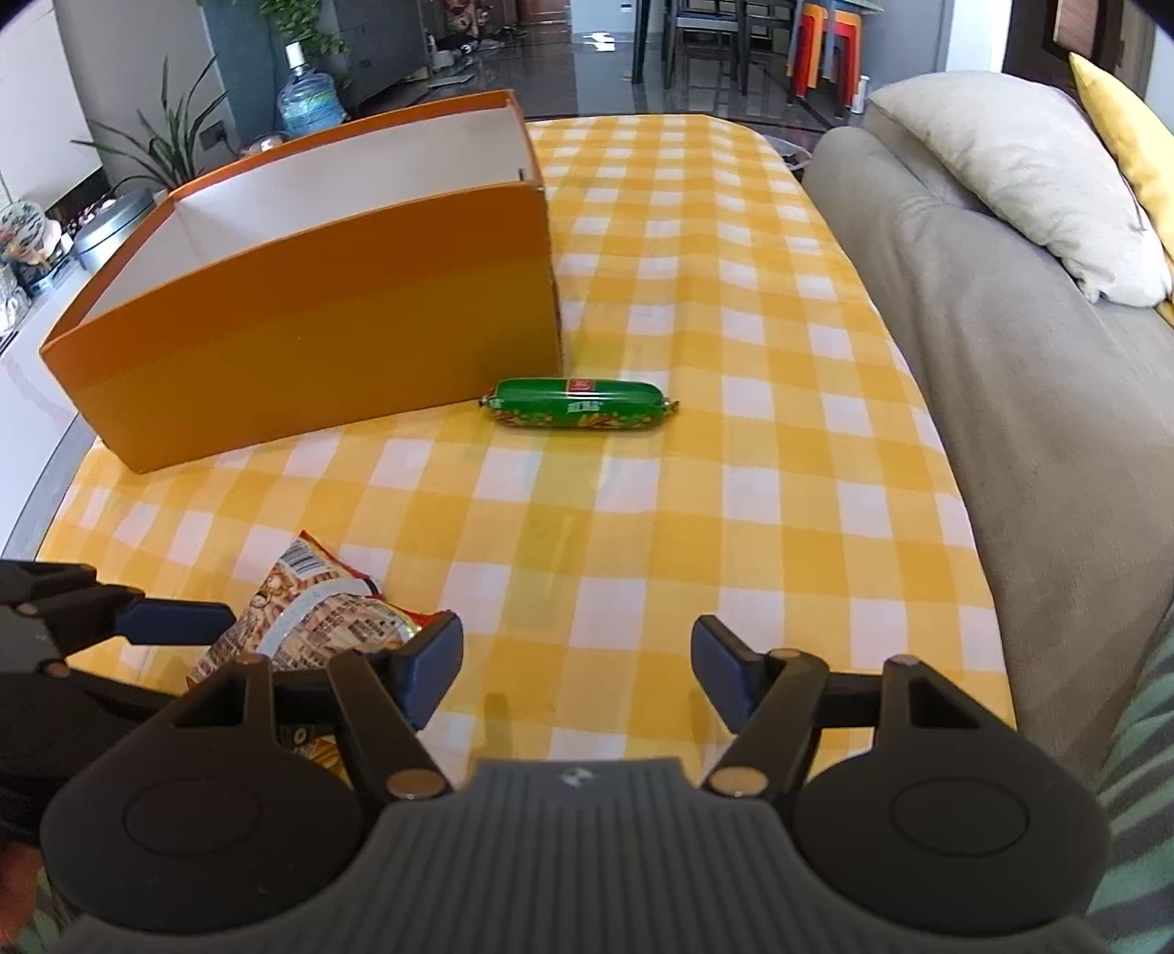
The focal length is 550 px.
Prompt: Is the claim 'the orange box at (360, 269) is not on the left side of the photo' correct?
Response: no

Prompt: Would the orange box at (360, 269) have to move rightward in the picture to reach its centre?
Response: yes

